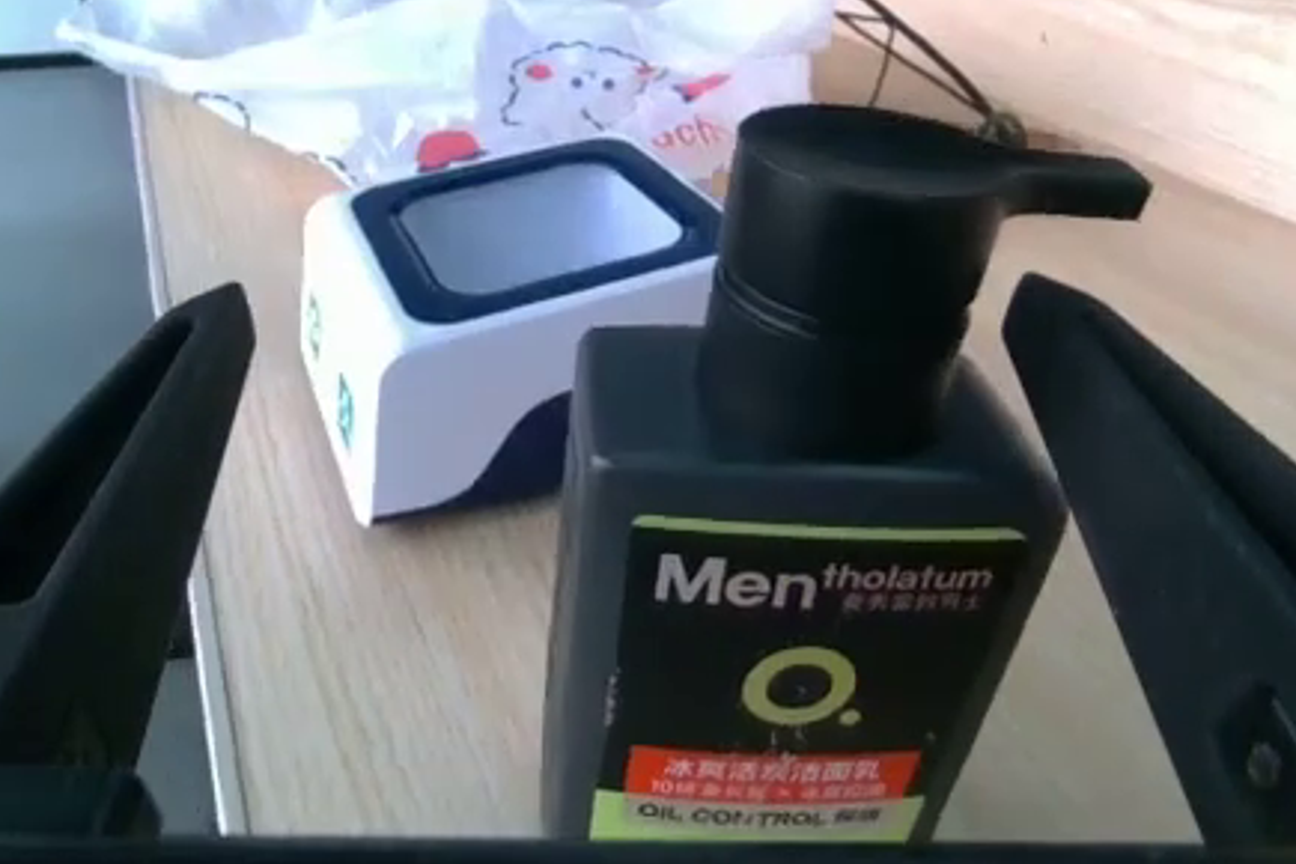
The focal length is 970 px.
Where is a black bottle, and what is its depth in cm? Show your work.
Location: (817, 510)
Endpoints: (572, 431), (1051, 553)
Span in the image = √((1051 - 572)² + (553 - 431)²) = 494 px
Actual span ≈ 6.3 cm
Depth = focal length · actual span / span in the image = 970 · 6.3 / 494 = 12.4 cm
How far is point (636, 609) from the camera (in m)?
0.126
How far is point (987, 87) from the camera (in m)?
0.599
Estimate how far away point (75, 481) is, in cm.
8.8
